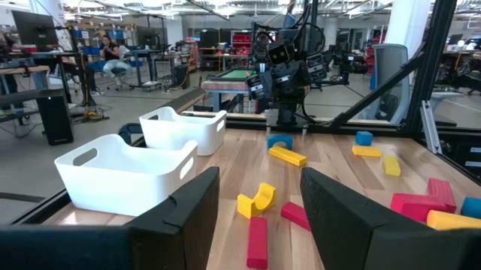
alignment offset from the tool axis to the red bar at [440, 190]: 12.0 inches to the right, then 6.2 inches down.
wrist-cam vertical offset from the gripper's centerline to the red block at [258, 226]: 6.7 inches down.
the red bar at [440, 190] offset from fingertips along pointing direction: 9.4 inches.
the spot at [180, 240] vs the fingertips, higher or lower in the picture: Lower.
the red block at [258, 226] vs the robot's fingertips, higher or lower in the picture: Lower.
